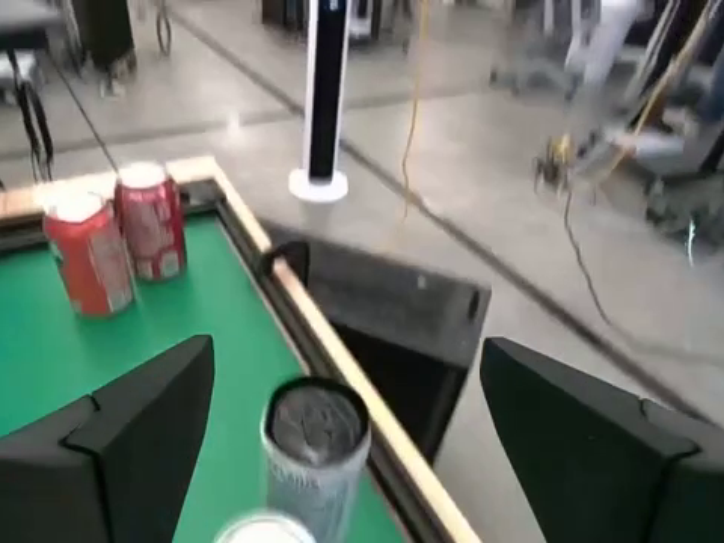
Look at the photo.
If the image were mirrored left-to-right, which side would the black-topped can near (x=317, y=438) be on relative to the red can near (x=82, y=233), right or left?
left
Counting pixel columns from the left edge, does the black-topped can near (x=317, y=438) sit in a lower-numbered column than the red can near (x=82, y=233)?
no
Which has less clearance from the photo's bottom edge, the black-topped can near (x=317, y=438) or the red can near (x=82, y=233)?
the black-topped can
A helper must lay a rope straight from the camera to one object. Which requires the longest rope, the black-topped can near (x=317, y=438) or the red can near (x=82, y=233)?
the red can
